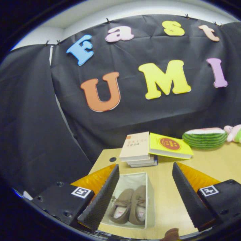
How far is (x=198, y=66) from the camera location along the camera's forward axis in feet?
1.963

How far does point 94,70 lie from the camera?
0.811m

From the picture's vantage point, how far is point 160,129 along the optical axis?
0.844 m

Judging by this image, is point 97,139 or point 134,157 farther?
point 97,139

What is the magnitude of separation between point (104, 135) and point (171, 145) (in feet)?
1.912

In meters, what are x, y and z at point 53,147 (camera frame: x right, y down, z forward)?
(-0.586, 0.243, 0.791)

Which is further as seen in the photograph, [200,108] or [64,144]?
[64,144]

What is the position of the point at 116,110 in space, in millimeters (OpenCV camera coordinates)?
(-35, -93, 877)

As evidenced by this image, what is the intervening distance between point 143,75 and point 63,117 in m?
0.814

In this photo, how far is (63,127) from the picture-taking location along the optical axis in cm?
92.2

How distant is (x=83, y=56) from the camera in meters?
0.773

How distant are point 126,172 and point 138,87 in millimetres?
678

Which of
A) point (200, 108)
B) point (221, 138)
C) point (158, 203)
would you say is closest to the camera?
point (158, 203)

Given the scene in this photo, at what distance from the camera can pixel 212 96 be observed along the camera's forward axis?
639 millimetres

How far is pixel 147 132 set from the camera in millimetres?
809

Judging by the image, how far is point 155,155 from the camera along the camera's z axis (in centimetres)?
61.0

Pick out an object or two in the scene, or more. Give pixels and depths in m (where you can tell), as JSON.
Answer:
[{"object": "tan wooden tabletop", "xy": [228, 167], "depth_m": 0.301}, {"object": "open white fabric storage box", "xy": [149, 190]}]

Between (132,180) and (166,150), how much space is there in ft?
0.873
